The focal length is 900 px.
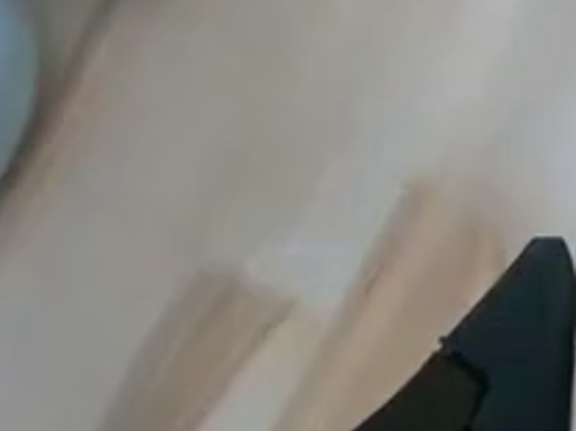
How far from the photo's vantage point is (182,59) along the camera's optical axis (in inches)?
10.67

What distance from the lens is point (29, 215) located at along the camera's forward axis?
0.279 metres

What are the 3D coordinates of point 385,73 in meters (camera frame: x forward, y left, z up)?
(0.261, -0.029, 0.041)

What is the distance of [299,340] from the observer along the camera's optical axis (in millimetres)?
267

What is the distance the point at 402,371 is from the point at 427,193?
0.051 metres

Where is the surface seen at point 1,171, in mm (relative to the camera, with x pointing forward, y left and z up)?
(267, 75, 13)

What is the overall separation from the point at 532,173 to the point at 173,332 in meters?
0.112

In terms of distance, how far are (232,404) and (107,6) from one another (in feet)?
0.393

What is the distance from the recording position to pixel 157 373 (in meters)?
0.274

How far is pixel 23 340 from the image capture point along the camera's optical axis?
0.919ft

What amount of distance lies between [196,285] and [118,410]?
4.1 centimetres

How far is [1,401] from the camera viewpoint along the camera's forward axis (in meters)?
0.282

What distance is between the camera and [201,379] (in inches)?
10.71

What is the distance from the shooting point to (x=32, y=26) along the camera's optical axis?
27.8 centimetres

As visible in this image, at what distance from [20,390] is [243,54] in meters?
0.113

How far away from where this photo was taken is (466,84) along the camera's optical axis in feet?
0.845

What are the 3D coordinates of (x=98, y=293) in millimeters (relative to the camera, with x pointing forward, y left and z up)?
(276, 51, -21)
